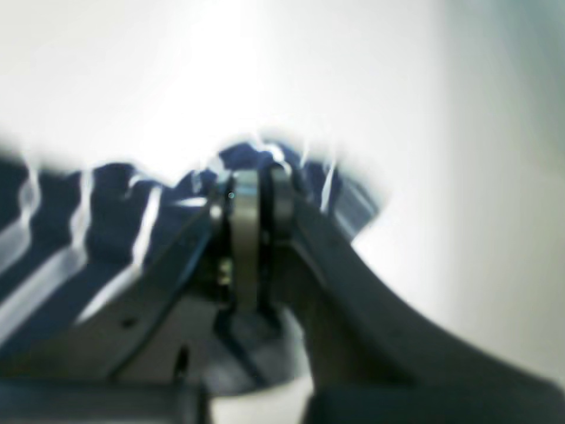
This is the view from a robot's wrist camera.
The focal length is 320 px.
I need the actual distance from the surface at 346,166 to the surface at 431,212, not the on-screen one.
around 7.7 centimetres
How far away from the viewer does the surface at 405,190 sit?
around 26.8 centimetres
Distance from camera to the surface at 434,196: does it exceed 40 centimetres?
no
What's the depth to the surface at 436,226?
around 25.9 centimetres
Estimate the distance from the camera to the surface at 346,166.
around 26.0 centimetres
